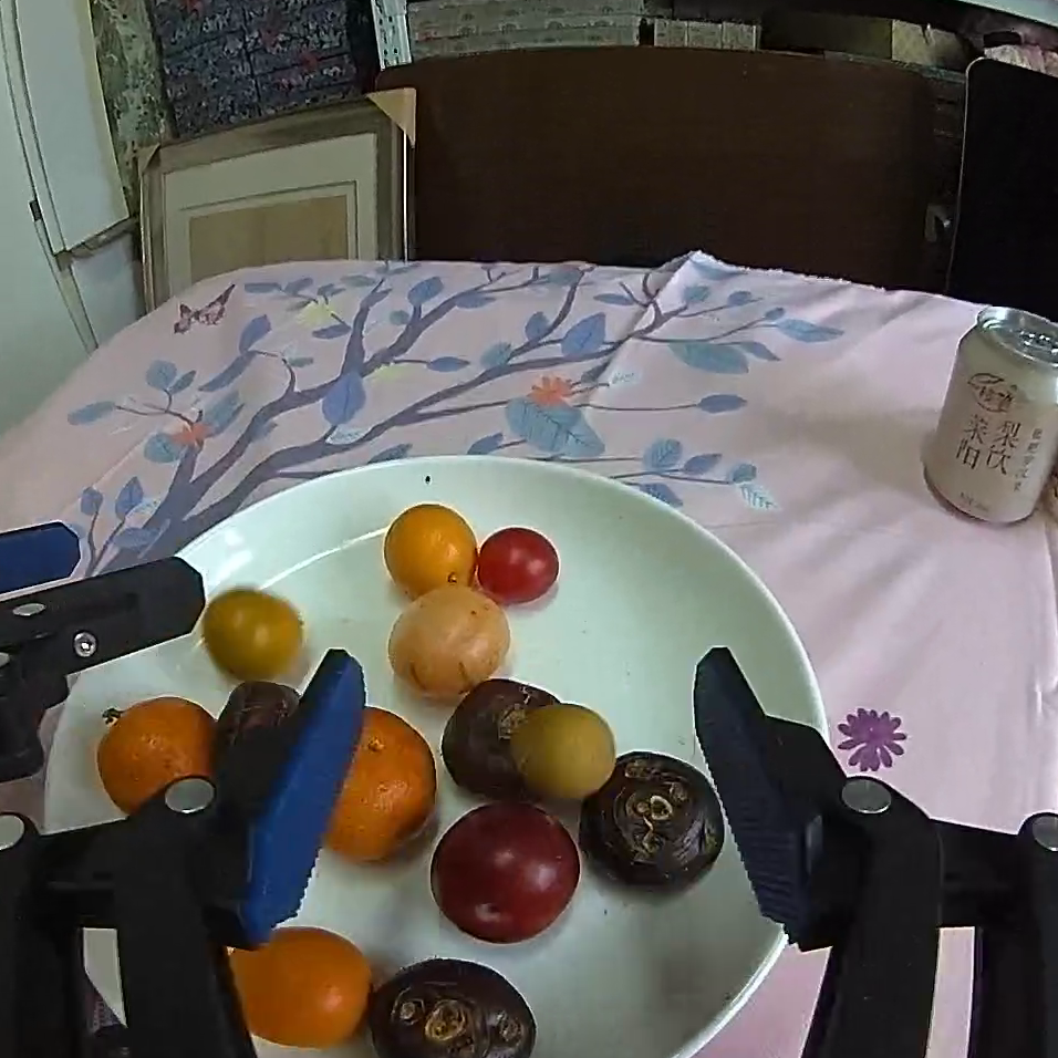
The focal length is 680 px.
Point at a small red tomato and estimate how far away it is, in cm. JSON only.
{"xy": [518, 564], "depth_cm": 25.3}
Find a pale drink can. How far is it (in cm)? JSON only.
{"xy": [999, 428], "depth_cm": 25.0}
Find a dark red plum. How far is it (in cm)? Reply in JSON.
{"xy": [504, 871], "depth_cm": 15.0}
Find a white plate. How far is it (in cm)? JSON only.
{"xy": [706, 600], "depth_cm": 23.5}
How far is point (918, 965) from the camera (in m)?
0.046
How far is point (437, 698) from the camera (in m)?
0.217
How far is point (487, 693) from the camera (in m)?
0.209
